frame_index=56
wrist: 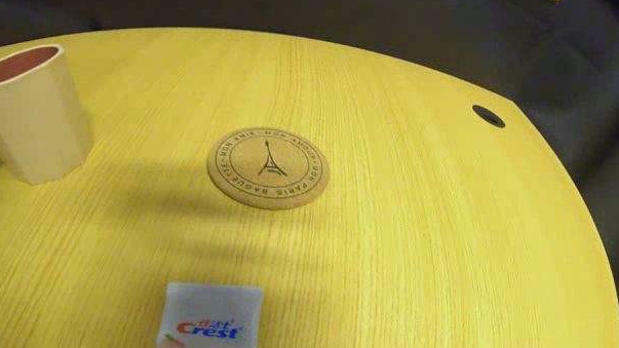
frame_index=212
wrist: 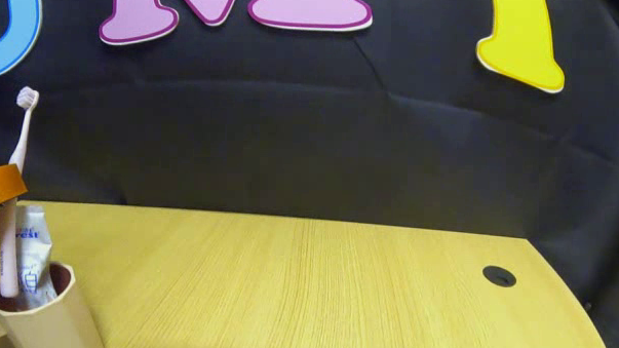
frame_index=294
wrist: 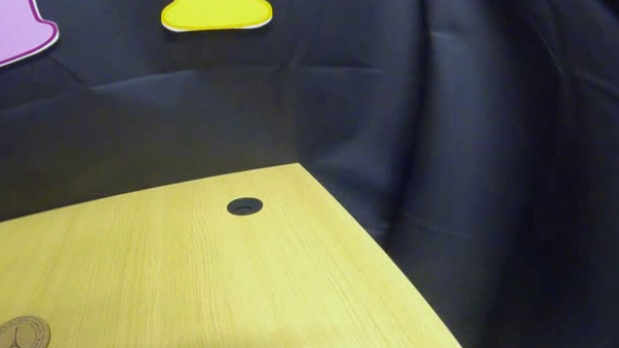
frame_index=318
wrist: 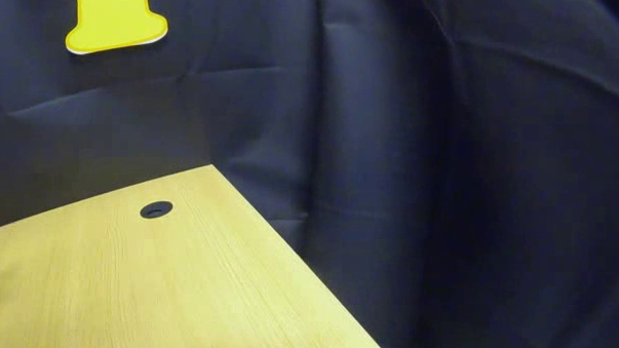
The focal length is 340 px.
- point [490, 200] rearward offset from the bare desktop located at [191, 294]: 0.12 m
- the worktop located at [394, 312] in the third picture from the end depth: 0.32 m
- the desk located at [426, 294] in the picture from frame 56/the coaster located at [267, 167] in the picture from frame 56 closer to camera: The desk
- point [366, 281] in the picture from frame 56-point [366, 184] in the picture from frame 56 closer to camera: Point [366, 281] in the picture from frame 56
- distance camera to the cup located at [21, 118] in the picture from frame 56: 0.16 m
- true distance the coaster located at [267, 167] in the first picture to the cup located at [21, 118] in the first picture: 0.18 m
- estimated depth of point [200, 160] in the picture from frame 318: 0.62 m
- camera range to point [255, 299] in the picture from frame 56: 0.16 m
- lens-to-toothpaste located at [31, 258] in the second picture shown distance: 0.16 m
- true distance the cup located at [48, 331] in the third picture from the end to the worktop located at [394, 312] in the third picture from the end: 0.33 m
